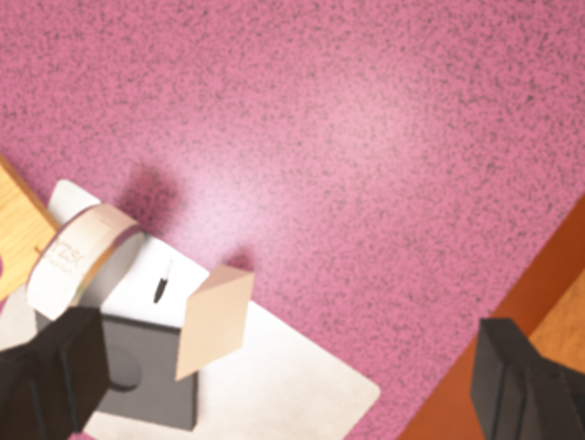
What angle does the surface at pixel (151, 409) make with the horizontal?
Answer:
Around 0°
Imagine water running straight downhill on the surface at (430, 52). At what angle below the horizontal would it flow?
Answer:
Around 0°
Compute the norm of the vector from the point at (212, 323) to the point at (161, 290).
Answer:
Around 0.058 m
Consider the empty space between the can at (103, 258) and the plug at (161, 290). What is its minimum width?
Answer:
Around 0.022 m
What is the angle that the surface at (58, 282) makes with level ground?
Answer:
Around 10°
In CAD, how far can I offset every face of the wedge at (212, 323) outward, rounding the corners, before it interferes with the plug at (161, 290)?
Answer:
Around 0.032 m
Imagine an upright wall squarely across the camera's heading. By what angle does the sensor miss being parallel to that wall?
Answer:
Around 68°
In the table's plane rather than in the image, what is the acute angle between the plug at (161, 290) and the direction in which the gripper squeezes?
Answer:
Around 66°
